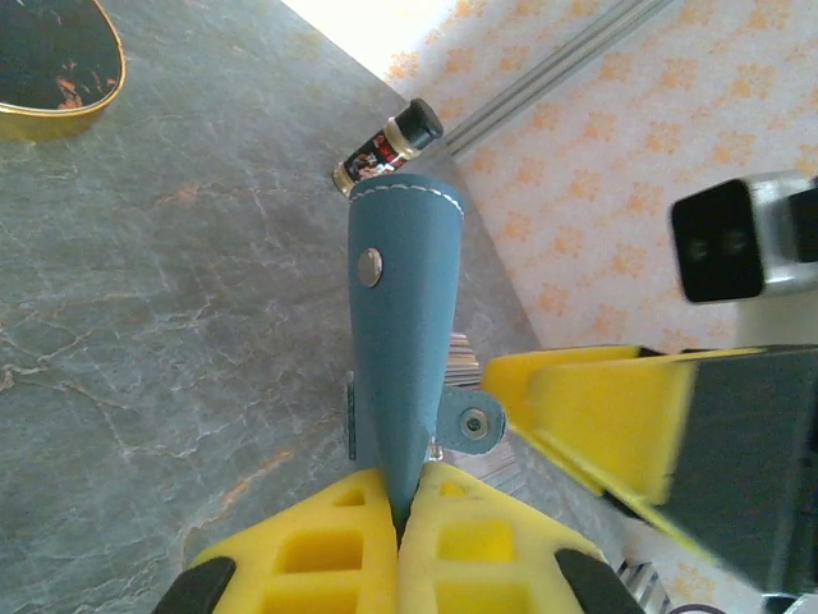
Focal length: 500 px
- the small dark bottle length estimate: 107 millimeters
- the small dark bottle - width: 33 millimeters
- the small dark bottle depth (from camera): 430 millimeters
